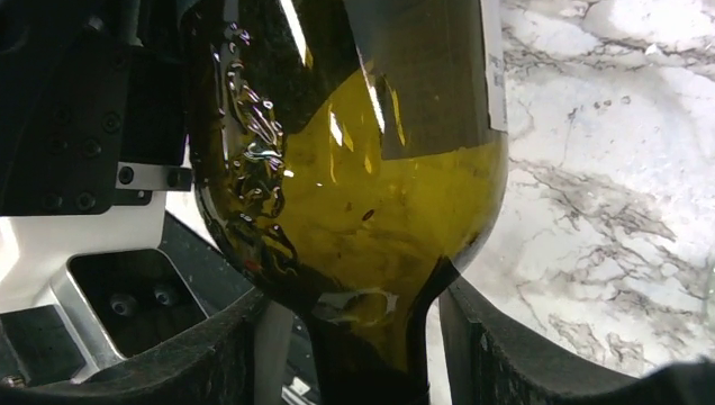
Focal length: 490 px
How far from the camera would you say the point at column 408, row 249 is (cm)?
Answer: The camera is 10.2 centimetres from the point at column 408, row 249.
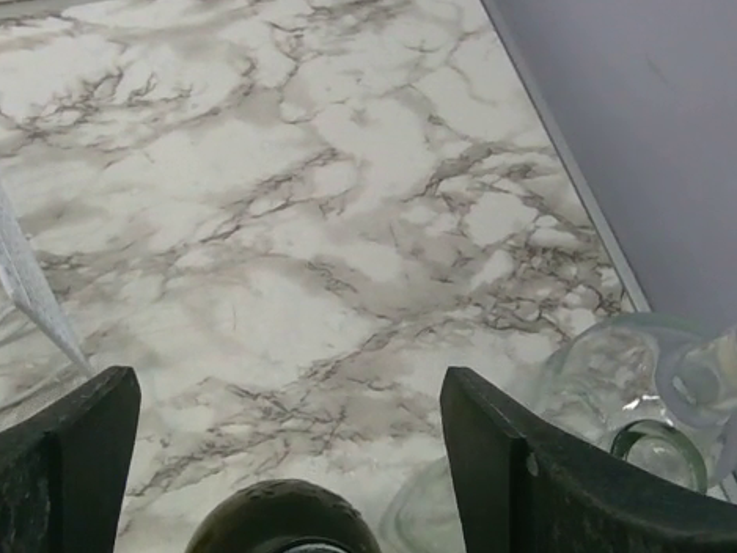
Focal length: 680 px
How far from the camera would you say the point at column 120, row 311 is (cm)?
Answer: The camera is 44.7 centimetres from the point at column 120, row 311.
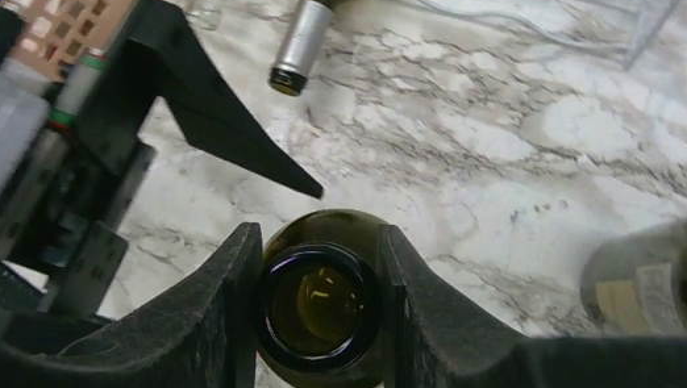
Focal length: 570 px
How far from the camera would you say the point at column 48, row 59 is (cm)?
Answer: The camera is 46.9 centimetres from the point at column 48, row 59.
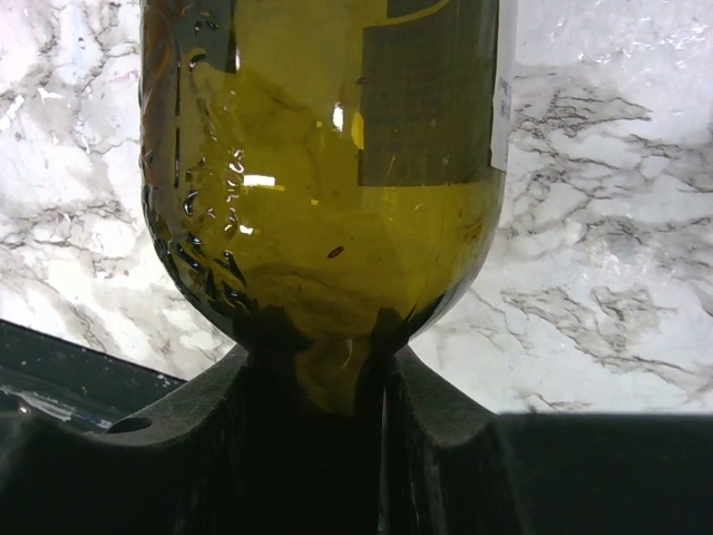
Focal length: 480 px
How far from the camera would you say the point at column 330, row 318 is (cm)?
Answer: The camera is 9.7 centimetres from the point at column 330, row 318.
